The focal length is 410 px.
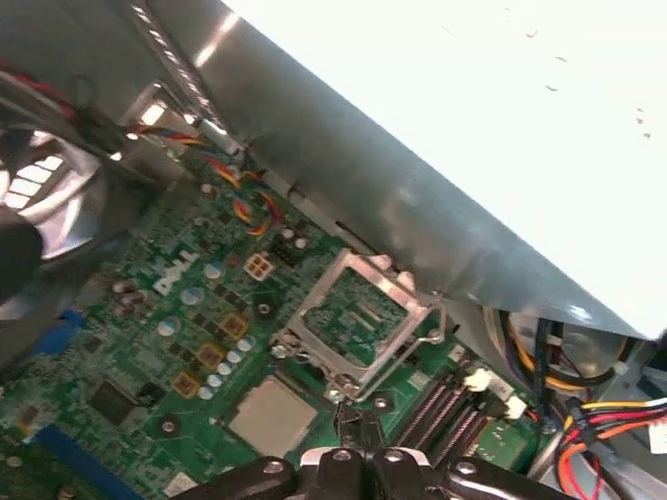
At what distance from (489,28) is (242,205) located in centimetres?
15.7

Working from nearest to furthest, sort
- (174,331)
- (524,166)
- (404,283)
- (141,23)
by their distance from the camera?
(524,166), (141,23), (404,283), (174,331)

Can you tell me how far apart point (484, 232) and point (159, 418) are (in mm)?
193

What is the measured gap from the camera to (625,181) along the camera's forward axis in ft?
0.231

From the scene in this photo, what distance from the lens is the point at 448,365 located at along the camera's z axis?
210 millimetres

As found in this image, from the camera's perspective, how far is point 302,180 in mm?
184

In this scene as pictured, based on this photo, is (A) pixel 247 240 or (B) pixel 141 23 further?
(A) pixel 247 240

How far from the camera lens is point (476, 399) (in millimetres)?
203

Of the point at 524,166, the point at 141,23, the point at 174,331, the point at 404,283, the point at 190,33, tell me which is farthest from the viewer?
the point at 174,331

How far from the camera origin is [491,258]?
93 mm

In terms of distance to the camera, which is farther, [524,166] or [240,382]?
[240,382]

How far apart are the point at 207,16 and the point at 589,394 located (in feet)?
0.778

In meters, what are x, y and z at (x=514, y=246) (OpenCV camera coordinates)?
(0.033, -0.002, 0.076)

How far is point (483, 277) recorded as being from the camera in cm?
11.3

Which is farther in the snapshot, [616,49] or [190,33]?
[190,33]

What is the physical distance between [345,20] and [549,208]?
4.8 cm

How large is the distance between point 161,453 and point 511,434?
175mm

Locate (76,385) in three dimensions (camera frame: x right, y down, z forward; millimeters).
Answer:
(-130, 66, 207)

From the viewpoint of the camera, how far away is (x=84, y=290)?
0.193 metres

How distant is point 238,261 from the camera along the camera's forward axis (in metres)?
0.209

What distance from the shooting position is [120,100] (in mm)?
164

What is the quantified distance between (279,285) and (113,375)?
96 mm

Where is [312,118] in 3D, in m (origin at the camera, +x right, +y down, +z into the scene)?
(-0.005, -0.032, 0.096)
